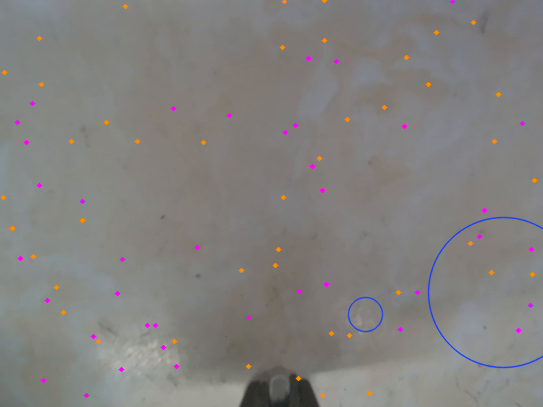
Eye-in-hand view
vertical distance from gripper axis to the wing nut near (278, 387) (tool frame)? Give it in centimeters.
Roughly 0.3cm down.
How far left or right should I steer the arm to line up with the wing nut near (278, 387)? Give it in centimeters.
Around 0.6cm to the left.
